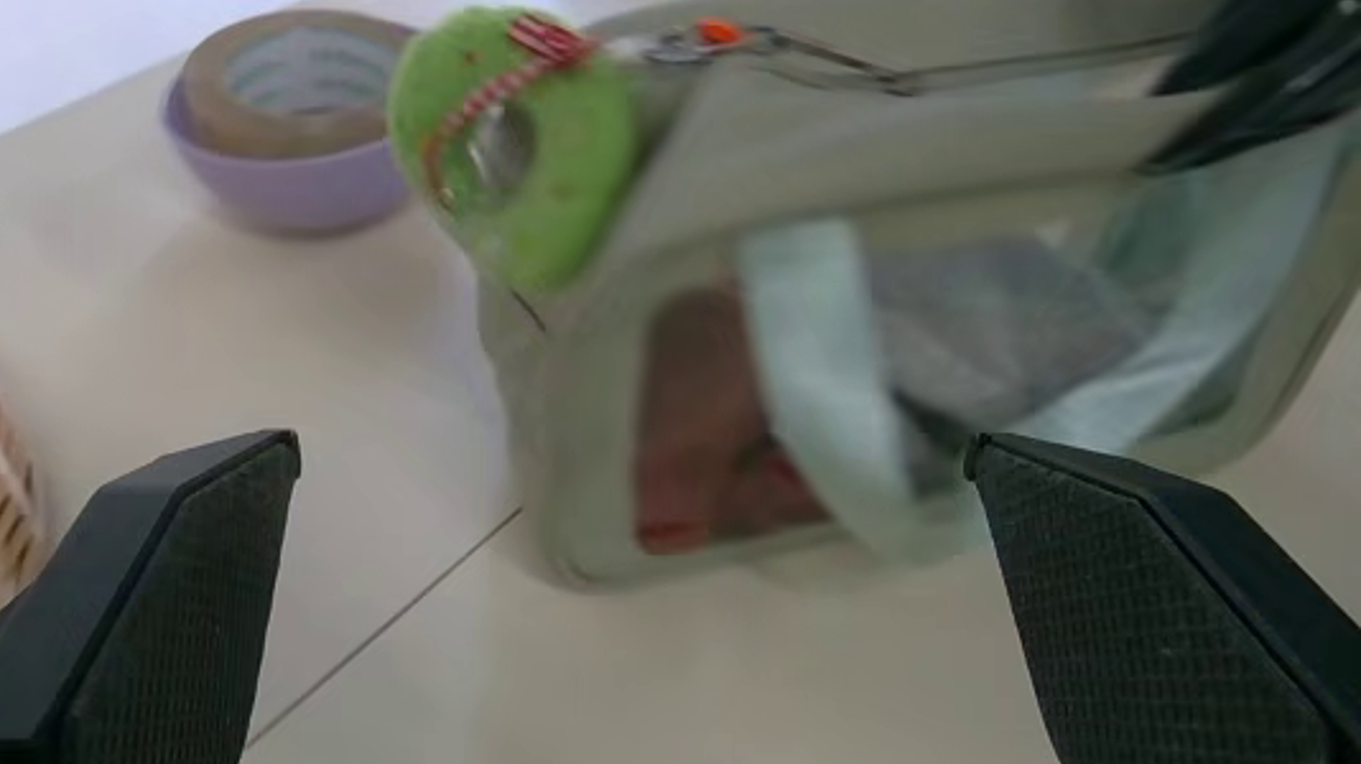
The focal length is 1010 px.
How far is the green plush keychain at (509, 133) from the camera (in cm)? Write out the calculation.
Real size: about 5.6 cm
Edge pixels: (453, 232), (569, 29)
Size in the image = sqrt((569 - 453)^2 + (232 - 29)^2) = 234 px
Depth = focal length * real size / size in the image = 1010 * 5.6 / 234 = 24.2 cm
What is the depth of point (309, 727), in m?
0.282
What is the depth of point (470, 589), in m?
0.312
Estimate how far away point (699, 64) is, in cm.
23.5
